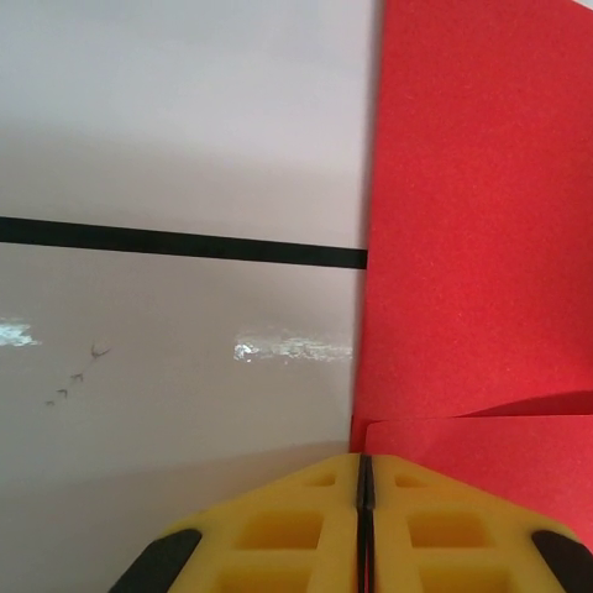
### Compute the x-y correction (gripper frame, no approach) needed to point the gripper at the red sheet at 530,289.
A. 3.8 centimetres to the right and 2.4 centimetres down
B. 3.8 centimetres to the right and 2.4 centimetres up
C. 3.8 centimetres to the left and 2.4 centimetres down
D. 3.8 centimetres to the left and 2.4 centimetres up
B

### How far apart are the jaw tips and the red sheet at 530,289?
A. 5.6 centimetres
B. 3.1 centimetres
A

